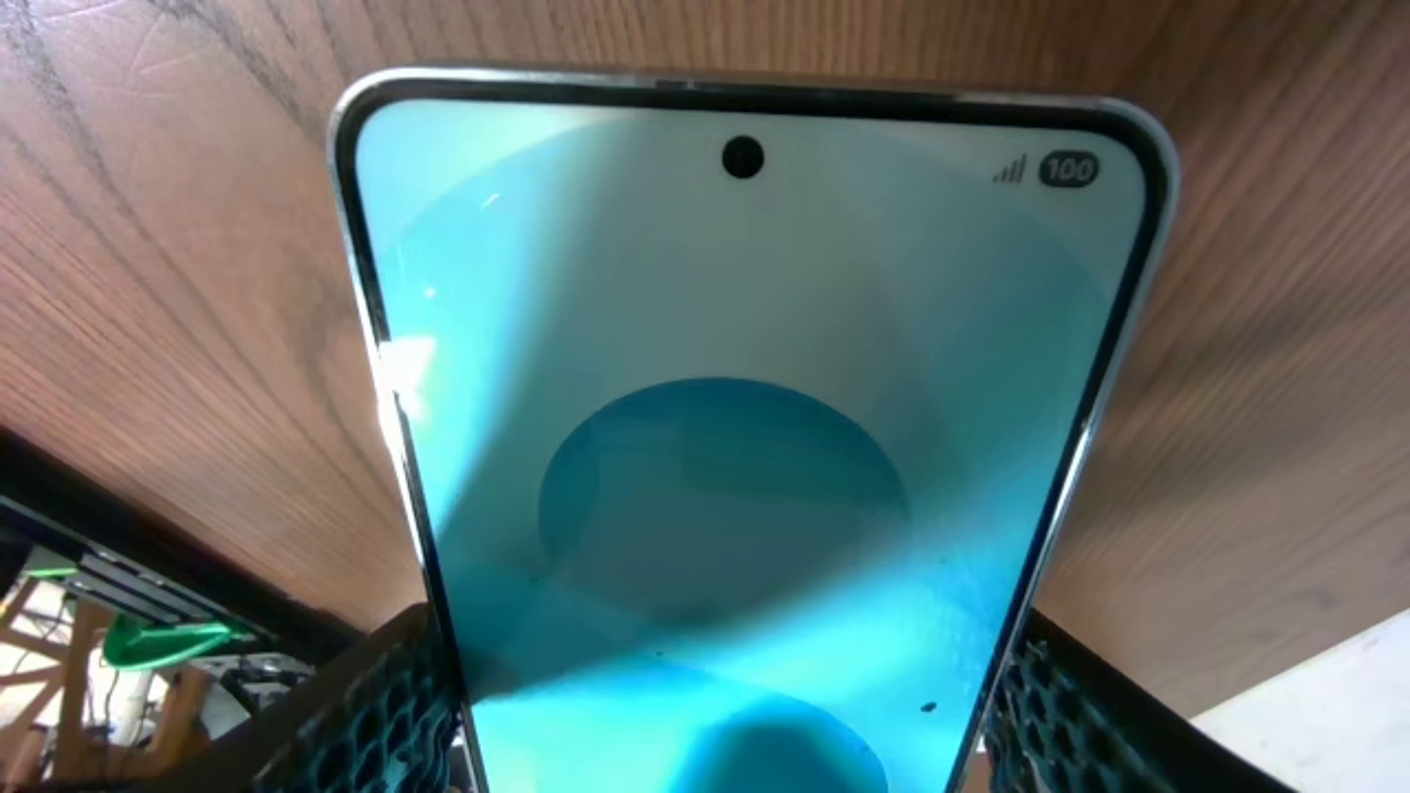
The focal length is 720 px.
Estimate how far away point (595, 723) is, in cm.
9.7
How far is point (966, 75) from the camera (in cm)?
16.9
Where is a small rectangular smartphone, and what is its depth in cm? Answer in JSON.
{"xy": [745, 305], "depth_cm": 6.7}
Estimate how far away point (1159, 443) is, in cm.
31.0
